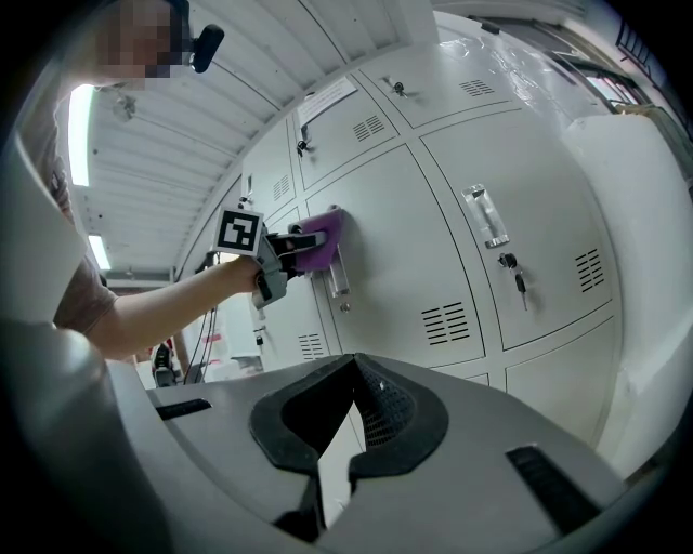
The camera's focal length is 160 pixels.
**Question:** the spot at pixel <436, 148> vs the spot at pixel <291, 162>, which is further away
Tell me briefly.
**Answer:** The spot at pixel <291, 162> is the farther one.

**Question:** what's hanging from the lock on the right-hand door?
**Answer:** a key

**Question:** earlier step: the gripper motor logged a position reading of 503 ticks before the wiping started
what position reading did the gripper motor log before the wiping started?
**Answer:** 503 ticks

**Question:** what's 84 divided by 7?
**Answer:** 12

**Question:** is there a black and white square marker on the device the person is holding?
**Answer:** yes, there's a black and white marker on it.

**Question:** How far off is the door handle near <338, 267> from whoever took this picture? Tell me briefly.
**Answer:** The door handle near <338, 267> sits about 13 inches away.

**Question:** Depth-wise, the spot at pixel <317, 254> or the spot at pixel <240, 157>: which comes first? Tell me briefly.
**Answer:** That's the spot at pixel <317, 254>.

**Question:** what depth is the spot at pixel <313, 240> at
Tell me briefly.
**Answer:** 11 inches or so.

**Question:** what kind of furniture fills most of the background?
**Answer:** pale metal lockers

